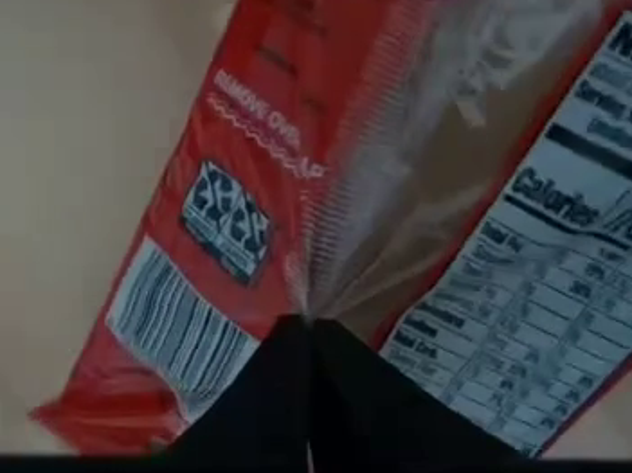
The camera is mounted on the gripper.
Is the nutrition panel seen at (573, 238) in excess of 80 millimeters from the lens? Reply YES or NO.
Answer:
YES
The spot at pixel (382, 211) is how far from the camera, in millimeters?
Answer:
151
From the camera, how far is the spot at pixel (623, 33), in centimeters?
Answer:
14.5
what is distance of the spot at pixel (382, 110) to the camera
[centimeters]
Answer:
14.4
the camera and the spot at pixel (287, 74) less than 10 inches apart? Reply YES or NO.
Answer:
YES
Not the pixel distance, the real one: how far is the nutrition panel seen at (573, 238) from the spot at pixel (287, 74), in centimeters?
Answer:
8.2
